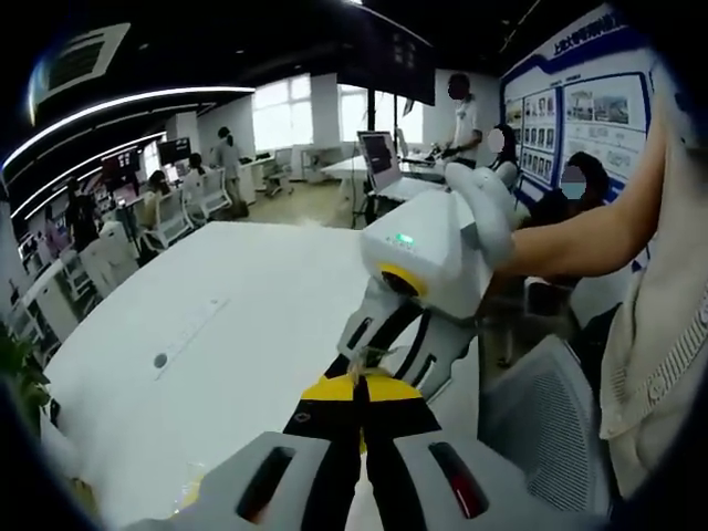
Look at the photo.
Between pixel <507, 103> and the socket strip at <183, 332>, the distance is 4733 millimeters.
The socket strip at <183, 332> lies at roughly 419 millimeters from the camera.
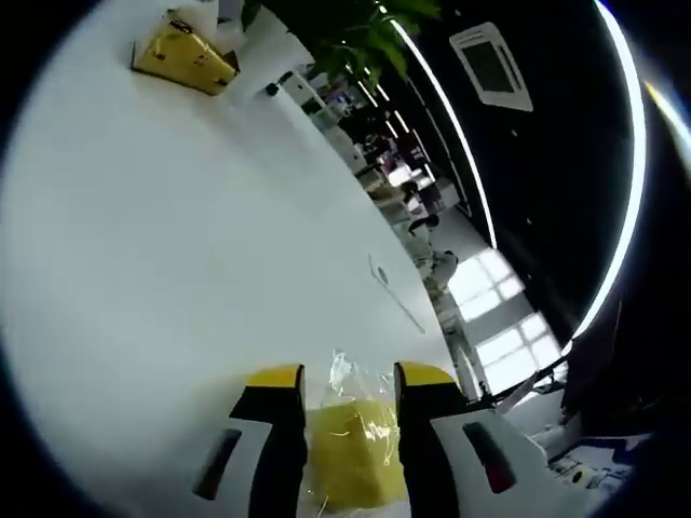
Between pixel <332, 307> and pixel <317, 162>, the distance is 363 millimeters.
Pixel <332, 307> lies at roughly 216 millimeters from the camera.
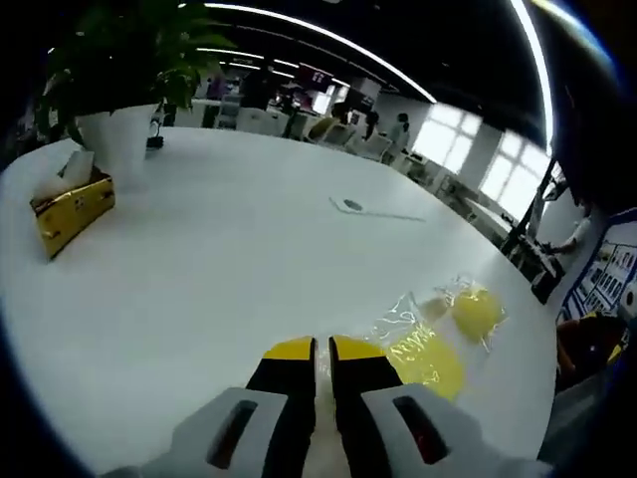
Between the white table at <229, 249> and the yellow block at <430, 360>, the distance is 214 millimeters.
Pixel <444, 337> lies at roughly 199 millimeters from the camera.
